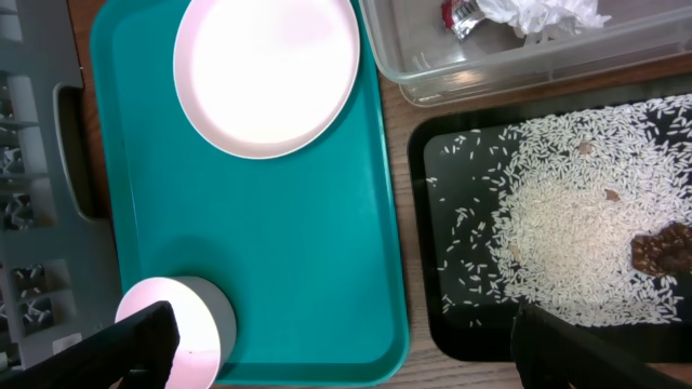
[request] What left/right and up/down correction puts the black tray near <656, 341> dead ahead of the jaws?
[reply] 23.5 centimetres right and 13.9 centimetres down in the gripper frame.
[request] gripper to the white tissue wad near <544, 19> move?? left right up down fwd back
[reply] It needs 12.7 centimetres right, 8.0 centimetres up and 17.6 centimetres forward.
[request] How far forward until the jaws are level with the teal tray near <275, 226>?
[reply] Looks like 22.6 centimetres.
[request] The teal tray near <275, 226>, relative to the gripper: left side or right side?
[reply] I'm going with left.
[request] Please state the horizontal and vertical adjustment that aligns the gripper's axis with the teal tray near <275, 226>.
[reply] The sideways and vertical offset from the gripper's axis to the teal tray near <275, 226> is 6.8 centimetres left and 10.1 centimetres down.
